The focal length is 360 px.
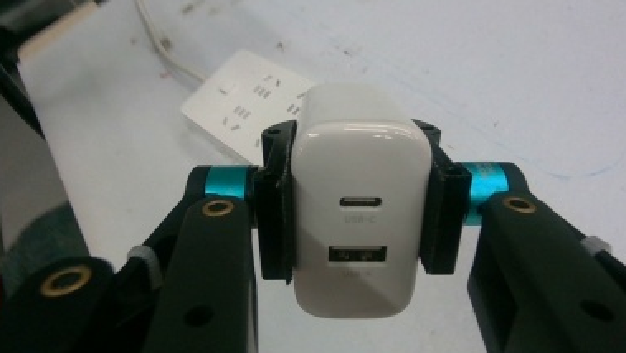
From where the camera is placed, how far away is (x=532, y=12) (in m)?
0.312

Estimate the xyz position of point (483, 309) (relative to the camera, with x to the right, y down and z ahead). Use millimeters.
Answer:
(37, 29, 77)

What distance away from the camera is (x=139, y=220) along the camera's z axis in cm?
31.3

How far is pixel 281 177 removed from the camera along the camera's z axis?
0.276 feet

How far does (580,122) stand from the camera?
0.252 meters

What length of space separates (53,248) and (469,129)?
1.497ft

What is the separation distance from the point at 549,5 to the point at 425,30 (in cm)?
10.7

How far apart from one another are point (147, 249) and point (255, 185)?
2.6 centimetres

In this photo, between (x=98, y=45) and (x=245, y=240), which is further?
(x=98, y=45)

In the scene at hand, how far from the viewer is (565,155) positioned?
0.244 m

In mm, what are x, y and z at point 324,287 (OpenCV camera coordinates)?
(3, 30, 98)

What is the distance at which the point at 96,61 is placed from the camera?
1.476 ft

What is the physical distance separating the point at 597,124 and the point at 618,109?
0.065ft

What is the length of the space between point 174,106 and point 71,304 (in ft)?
1.144

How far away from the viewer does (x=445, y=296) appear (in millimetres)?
223

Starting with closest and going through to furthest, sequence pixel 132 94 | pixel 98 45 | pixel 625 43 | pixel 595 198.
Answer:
pixel 595 198 → pixel 625 43 → pixel 132 94 → pixel 98 45

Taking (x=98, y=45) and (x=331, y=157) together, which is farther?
(x=98, y=45)

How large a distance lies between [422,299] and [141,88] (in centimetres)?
36.0

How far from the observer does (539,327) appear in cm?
5.4

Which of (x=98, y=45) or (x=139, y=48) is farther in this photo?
(x=98, y=45)

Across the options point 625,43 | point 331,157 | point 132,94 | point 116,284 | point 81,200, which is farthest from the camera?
point 132,94

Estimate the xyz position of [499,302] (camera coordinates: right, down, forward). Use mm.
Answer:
(36, 24, 69)

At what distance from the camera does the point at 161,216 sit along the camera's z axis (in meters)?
0.309
